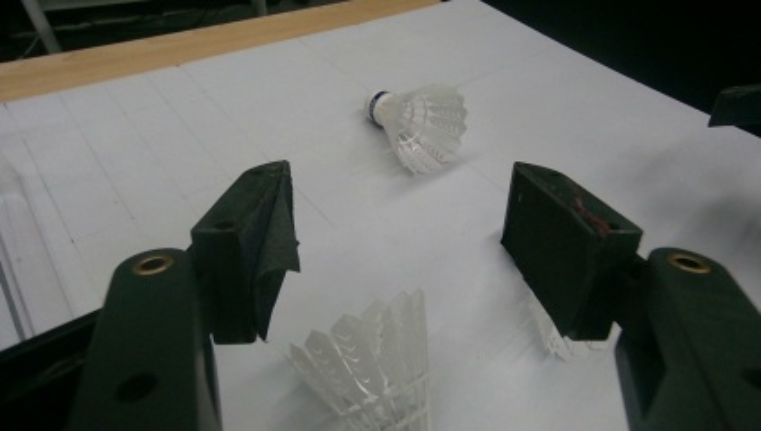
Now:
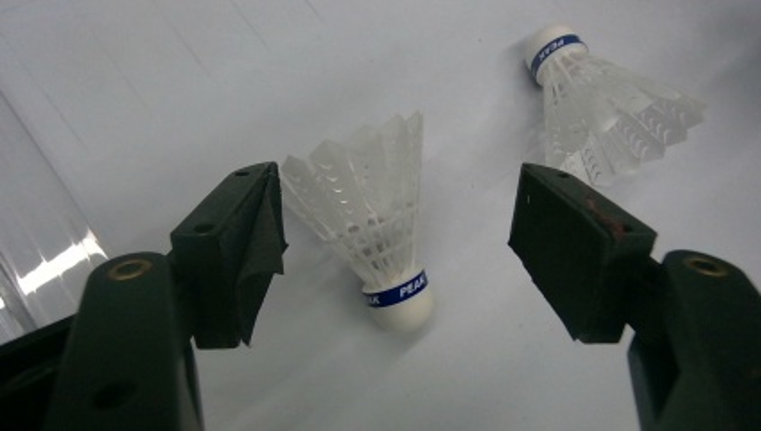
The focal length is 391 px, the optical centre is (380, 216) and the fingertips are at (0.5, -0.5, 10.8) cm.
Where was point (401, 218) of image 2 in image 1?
[414, 389]
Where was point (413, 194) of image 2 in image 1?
[423, 364]
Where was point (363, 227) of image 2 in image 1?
[380, 398]
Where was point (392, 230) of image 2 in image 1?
[406, 402]
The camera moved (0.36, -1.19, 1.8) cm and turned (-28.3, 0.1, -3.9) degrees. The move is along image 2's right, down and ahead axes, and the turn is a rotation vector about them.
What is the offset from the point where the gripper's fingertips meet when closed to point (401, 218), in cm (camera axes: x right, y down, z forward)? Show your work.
Match in image 1: (414, 389)
Lens distortion: small
Without the rotation = (414, 389) rotated by (28.3, -0.1, 3.9) degrees = (406, 188)
Shift in y = 188 - 218 = -30 px
Pixels from centre = 188 - 216 = -28 px
Depth = (focal length × move down - pixels from centre × move ahead) / shift = (391 × (-1.19) - (-28) × 1.8) / (-30) = (-465.29 - (-50.4)) / (-30) = -414.89 / (-30) = 13.8 cm
Right of the camera = (x - centre x) × depth / focal length = (401 - 380) × 13.8 / 391 = 0.7 cm
Down from the camera = (y - centre y) × depth / focal length = (218 - 216) × 13.8 / 391 = 0.1 cm
Offset = (right, down, depth) - fingertips = (0.7, 0.1, 13.8) - (0.5, -0.5, 10.8) = (0.2, 0.6, 3.0) cm
Is that point where the fingertips would close? no
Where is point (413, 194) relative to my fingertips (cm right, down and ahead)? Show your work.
Match in image 1: (423, 364)
Lens distortion: small
Without the rotation = (423, 364) rotated by (28.3, -0.1, 3.9) degrees = (417, 167)
Shift in y = 167 - 194 = -27 px
Pixels from centre = 167 - 216 = -49 px
Depth = (focal length × move down - pixels from centre × move ahead) / shift = (391 × (-1.19) - (-49) × 1.8) / (-27) = (-465.29 - (-88.2)) / (-27) = -377.09 / (-27) = 14.0 cm
Right of the camera = (x - centre x) × depth / focal length = (413 - 380) × 14.0 / 391 = 1.2 cm
Down from the camera = (y - centre y) × depth / focal length = (194 - 216) × 14.0 / 391 = -0.8 cm
Offset = (right, down, depth) - fingertips = (1.2, -0.8, 14.0) - (0.5, -0.5, 10.8) = (0.7, -0.3, 3.2) cm
Is that point where the fingertips would close? no
